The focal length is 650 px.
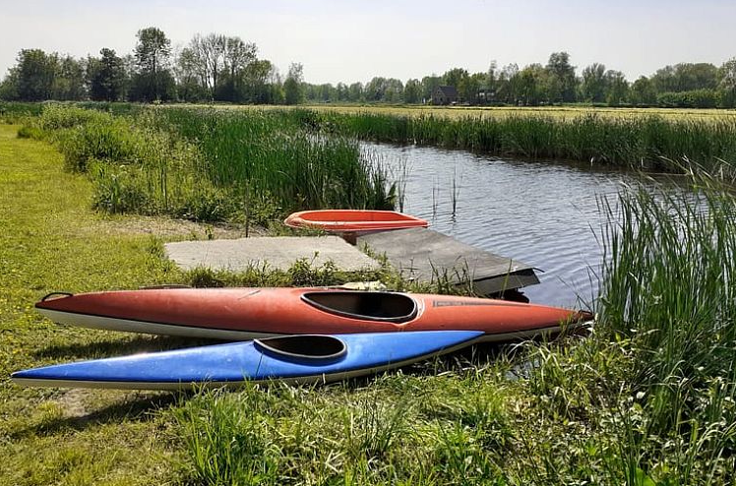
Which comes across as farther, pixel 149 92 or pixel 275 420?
pixel 149 92

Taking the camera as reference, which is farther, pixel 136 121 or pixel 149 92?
pixel 149 92

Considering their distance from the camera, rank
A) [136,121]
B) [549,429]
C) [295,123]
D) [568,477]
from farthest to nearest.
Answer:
1. [136,121]
2. [295,123]
3. [549,429]
4. [568,477]

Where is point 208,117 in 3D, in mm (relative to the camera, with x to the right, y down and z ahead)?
(-3317, -2603, 13504)

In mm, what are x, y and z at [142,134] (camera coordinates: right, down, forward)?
(-4457, -2146, 12847)

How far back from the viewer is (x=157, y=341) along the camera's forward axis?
402cm

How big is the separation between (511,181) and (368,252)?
817 centimetres

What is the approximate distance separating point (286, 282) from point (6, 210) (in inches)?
172

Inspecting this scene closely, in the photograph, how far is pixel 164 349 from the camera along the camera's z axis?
3880mm

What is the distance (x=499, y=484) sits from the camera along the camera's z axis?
89.2 inches

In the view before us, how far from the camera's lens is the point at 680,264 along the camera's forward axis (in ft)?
10.9

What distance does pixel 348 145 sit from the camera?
348 inches

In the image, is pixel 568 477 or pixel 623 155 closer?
pixel 568 477

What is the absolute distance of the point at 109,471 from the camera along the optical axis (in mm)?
2516

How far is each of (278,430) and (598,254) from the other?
5763 mm

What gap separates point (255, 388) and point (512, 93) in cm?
6870

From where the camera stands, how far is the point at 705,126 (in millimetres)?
14801

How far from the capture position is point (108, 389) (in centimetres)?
303

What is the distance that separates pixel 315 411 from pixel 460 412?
2.13ft

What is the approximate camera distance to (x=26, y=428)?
282 cm

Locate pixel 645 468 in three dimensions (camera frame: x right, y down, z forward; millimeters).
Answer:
(1085, 881, 2538)

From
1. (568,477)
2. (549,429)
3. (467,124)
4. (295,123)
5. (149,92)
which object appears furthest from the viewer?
(149,92)

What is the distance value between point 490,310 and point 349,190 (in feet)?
15.1
